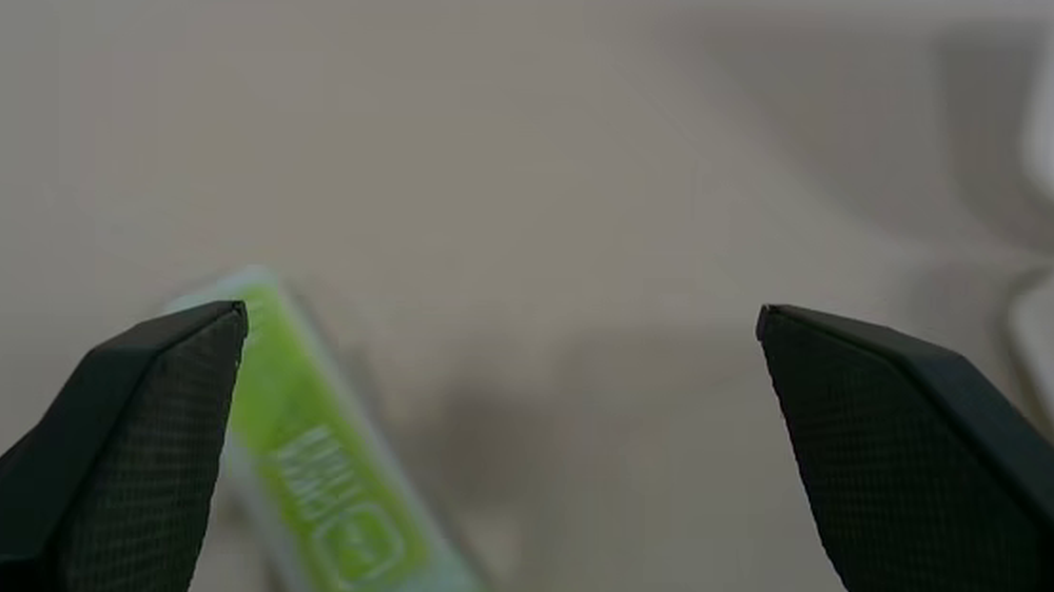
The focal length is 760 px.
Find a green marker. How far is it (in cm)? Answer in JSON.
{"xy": [356, 539], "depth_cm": 12.4}
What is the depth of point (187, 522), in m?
0.080
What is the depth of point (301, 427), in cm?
13.6
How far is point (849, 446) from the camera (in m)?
0.081
